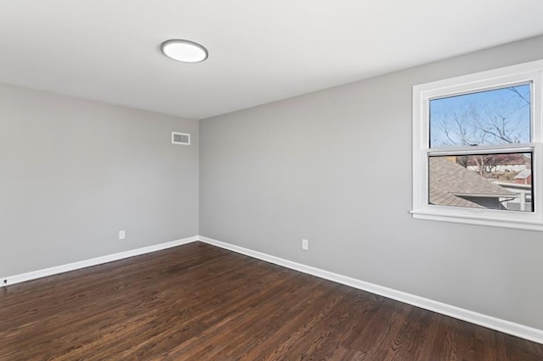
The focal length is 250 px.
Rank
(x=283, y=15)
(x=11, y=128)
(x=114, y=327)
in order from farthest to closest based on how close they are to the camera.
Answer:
1. (x=11, y=128)
2. (x=114, y=327)
3. (x=283, y=15)

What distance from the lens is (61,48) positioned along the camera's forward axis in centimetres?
217

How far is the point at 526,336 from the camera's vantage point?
81.9 inches

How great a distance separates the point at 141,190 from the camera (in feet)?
13.8

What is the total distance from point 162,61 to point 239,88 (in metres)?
1.04

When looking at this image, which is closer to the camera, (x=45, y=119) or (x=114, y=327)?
(x=114, y=327)

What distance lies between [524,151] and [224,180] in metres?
3.85

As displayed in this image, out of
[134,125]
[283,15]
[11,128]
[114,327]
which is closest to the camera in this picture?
[283,15]

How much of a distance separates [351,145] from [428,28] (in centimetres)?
135

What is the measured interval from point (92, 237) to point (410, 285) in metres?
4.23

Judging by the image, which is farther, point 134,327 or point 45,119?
point 45,119

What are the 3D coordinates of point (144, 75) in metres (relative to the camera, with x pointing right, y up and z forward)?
(-1.43, 1.19, 2.77)

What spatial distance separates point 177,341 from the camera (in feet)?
6.66

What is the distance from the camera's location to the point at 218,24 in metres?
1.84

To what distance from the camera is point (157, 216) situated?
14.4 feet

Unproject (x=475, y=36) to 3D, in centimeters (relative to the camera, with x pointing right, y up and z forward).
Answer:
(165, 116, 202)

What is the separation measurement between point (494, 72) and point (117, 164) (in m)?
4.76

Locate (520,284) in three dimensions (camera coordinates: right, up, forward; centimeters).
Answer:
(205, -86, 210)

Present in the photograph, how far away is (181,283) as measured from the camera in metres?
3.07

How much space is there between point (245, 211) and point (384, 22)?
3184mm

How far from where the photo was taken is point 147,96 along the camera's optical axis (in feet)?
11.5

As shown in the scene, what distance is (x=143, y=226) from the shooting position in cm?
422
